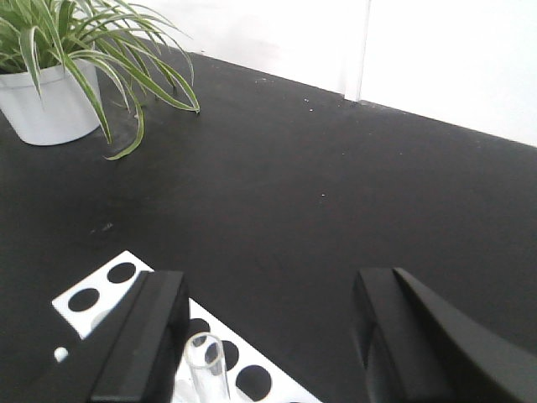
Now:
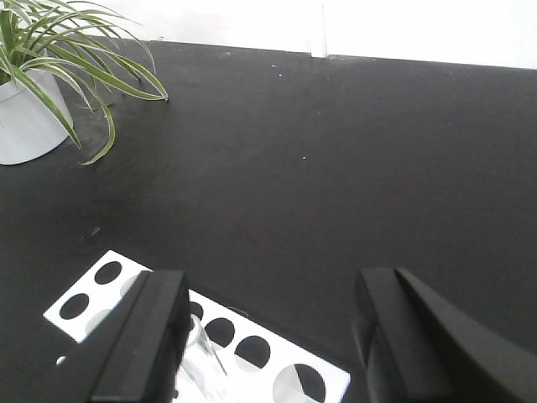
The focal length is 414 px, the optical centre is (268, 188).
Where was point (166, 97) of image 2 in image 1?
[197, 110]
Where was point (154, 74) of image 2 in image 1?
[191, 85]
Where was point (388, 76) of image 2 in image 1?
[416, 132]
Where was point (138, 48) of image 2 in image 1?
[180, 57]
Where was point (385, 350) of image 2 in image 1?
on the gripper
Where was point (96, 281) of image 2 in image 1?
[109, 279]
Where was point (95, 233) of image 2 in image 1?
[107, 229]
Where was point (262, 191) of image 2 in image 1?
[277, 219]
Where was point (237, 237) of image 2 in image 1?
[246, 260]
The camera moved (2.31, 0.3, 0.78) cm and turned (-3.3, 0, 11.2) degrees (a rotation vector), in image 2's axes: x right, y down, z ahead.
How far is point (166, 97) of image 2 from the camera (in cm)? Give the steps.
Same point in image 1: (197, 110)
Lens distortion: small
With the camera's turn undone = (197, 110) rotated by (3.3, 0, -11.2) degrees = (180, 101)
Parallax in x = 180 - 166 = 14 px
Pixels from centre = 180 - 268 = -88 px
Depth = (focal length × move right - pixels from centre × move ahead) / parallax = (414 × 2.31 - (-88) × 0.78) / 14 = (956.34 - (-68.64)) / 14 = 1024.98 / 14 = 73.2 cm
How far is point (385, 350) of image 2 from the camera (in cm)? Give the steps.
Same point in image 1: it moves with the camera, so can't triangulate
Depth ≈ 8.8 cm
